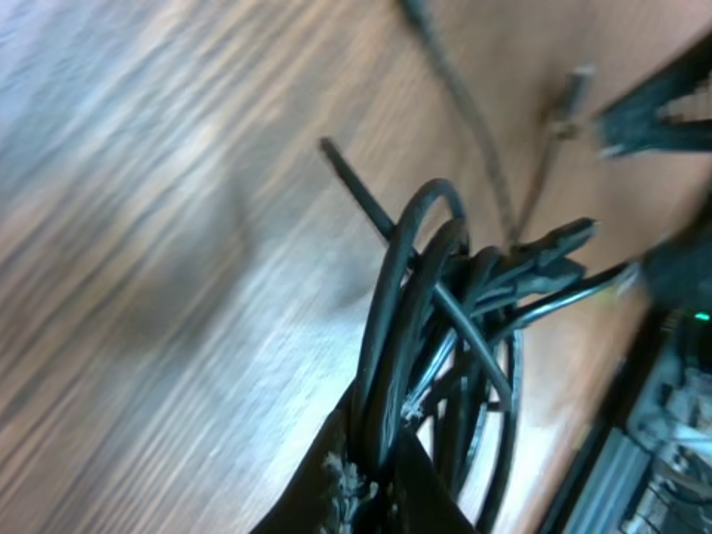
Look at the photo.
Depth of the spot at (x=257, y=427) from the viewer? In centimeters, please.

22.1 centimeters

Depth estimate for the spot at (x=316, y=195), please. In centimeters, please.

21.8 centimeters

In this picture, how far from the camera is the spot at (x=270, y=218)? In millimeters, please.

209 millimeters

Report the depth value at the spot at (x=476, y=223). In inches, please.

10.5 inches

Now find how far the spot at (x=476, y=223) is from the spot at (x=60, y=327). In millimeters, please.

201 millimeters

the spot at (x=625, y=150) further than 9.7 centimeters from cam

Yep

